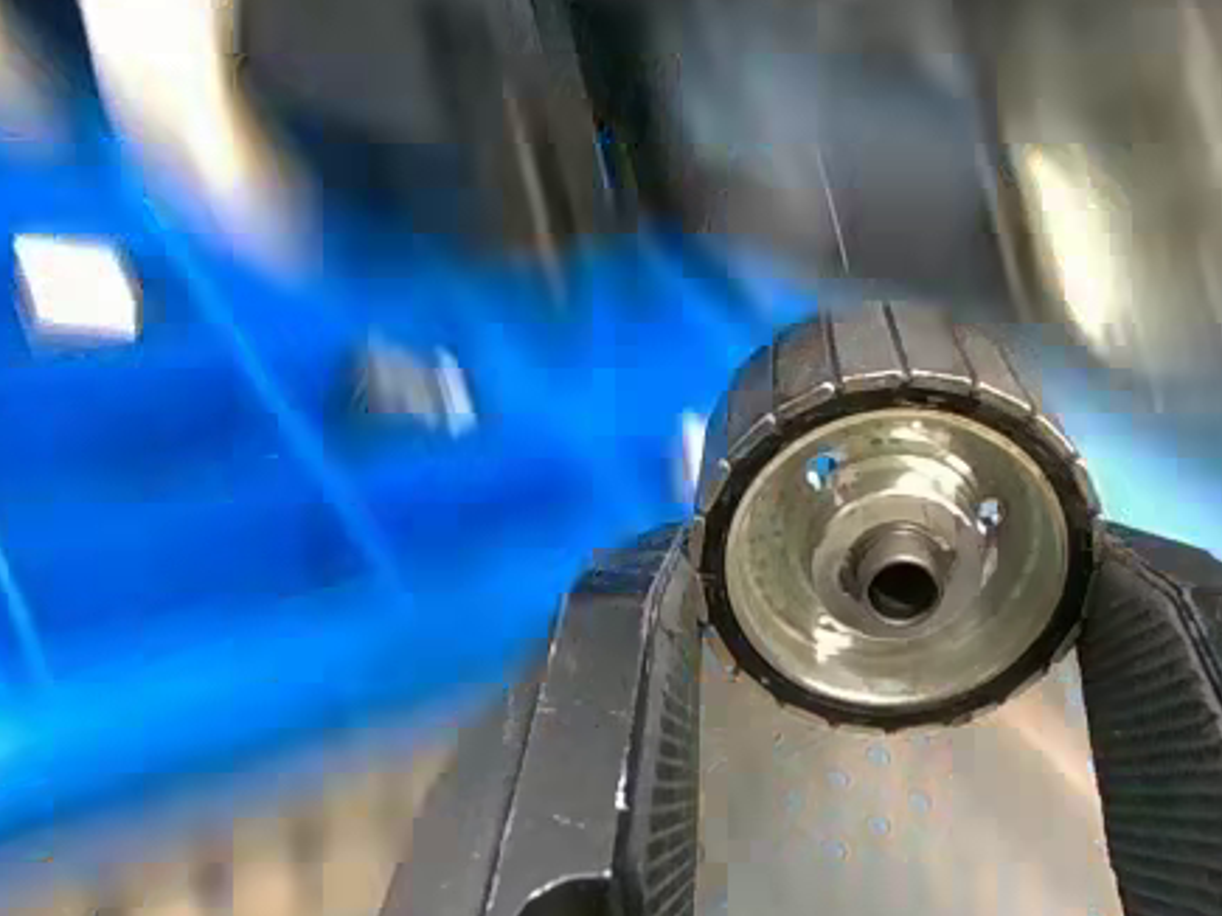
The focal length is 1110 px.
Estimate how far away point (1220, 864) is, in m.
0.06
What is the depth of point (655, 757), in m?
0.07
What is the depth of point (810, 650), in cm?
9.5
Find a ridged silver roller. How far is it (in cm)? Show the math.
Position in the image: (894, 543)
Edges: (894, 304), (894, 720)
Apparent size = 720 − 304 = 416 px
True size ≈ 3.7 cm
Distance = focal length × true size / apparent size = 1110 × 3.7 / 416 = 9.9 cm
